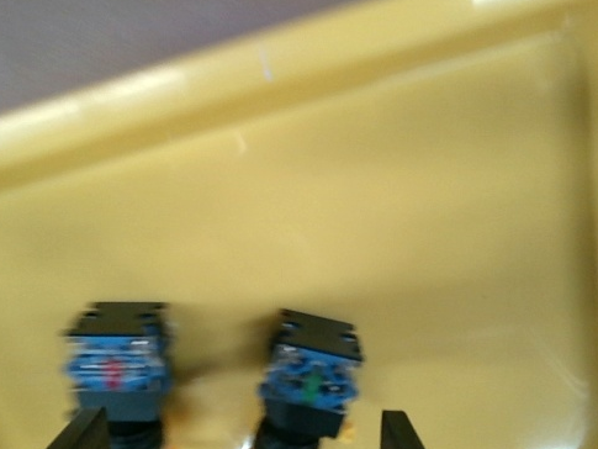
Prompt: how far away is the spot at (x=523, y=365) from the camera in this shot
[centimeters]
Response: About 21.1 centimeters from the camera.

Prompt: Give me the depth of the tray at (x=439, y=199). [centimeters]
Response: It's about 18.7 centimeters away.

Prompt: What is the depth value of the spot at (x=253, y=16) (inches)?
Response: It's about 6.6 inches away.

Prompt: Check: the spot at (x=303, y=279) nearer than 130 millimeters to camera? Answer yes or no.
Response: No

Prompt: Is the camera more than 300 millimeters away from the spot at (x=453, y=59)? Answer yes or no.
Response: No

